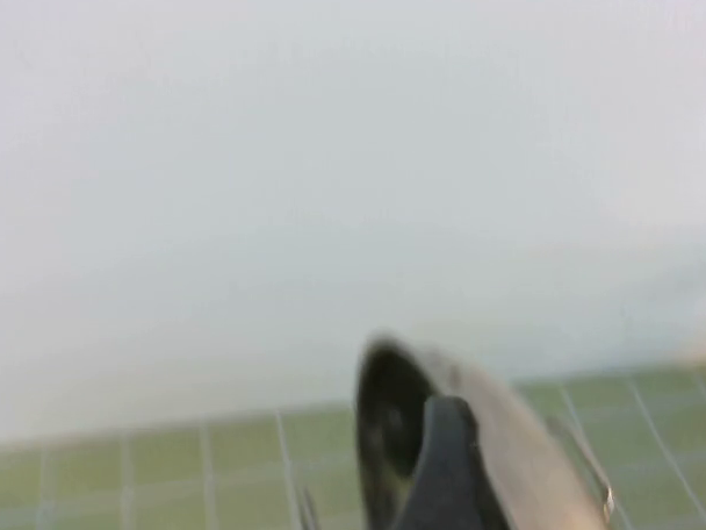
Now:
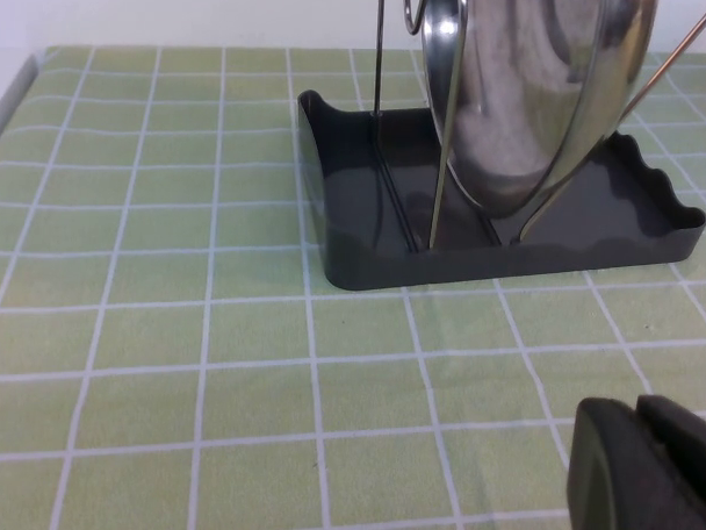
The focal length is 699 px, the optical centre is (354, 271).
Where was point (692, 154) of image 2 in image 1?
out of view
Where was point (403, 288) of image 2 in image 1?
out of view
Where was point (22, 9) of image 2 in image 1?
out of view
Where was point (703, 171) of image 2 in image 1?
out of view
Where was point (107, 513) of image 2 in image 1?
out of view
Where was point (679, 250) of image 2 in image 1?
out of view
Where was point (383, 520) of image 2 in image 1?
out of view
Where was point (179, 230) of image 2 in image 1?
out of view
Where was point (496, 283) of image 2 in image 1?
out of view
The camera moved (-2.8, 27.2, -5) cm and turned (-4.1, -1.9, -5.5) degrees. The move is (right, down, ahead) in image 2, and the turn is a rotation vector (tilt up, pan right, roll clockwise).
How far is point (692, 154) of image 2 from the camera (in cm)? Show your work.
In image 1: out of view, so can't triangulate
Depth by eye ≈ 48.3 cm
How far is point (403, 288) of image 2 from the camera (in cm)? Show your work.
In image 1: out of view, so can't triangulate
Depth by eye ≈ 36.4 cm
